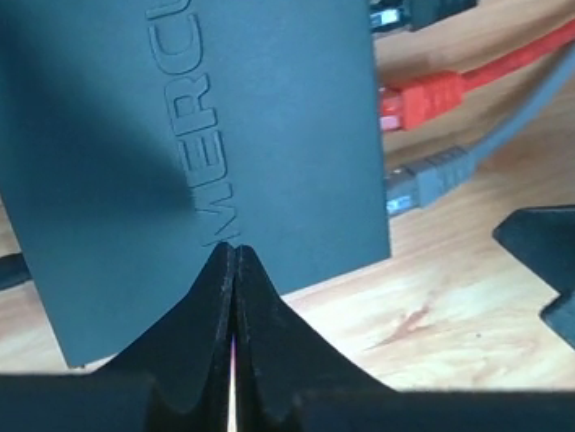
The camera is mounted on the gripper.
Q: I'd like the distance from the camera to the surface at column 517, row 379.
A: About 29.0 centimeters.
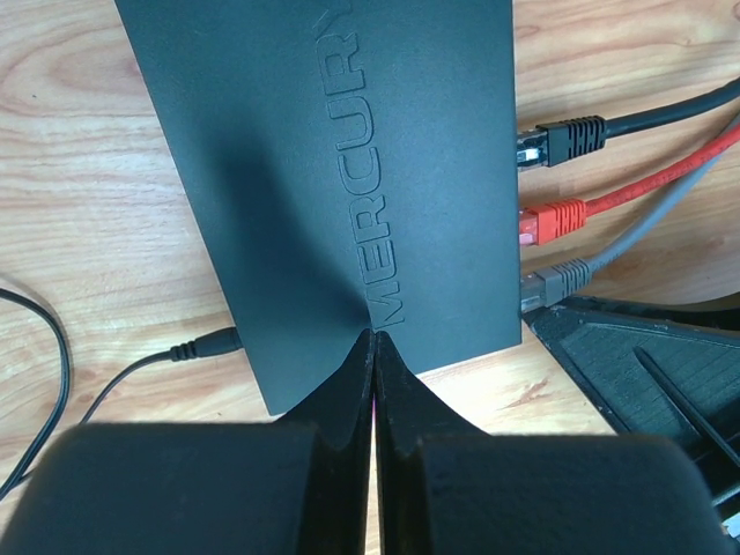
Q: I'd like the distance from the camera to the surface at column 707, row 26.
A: About 16.3 centimeters.
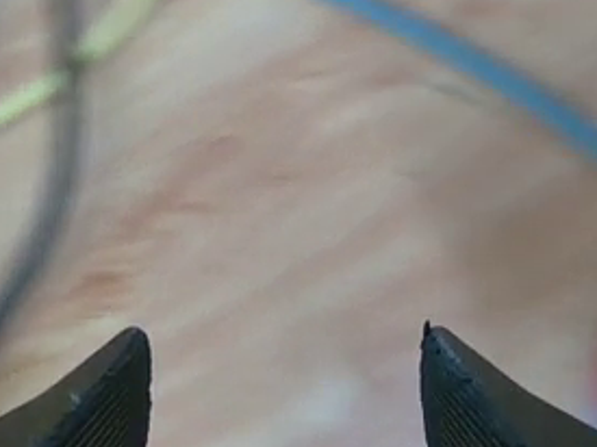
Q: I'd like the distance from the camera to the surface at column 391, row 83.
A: About 23.6 centimeters.
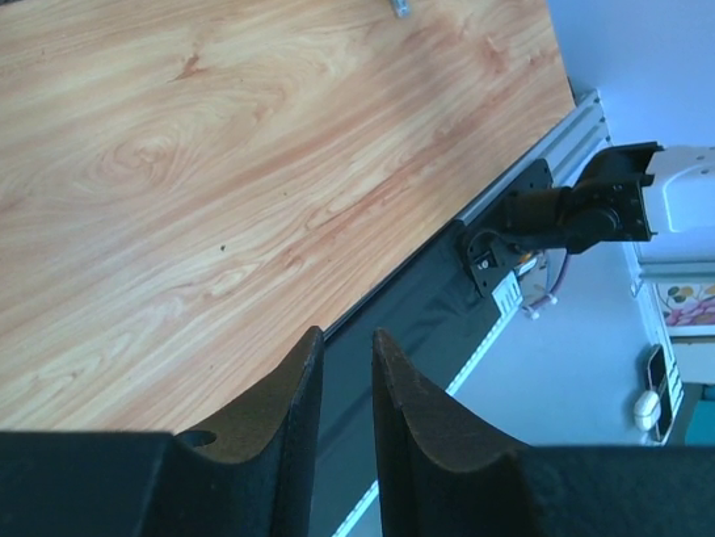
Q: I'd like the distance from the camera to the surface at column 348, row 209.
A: About 40.5 centimeters.
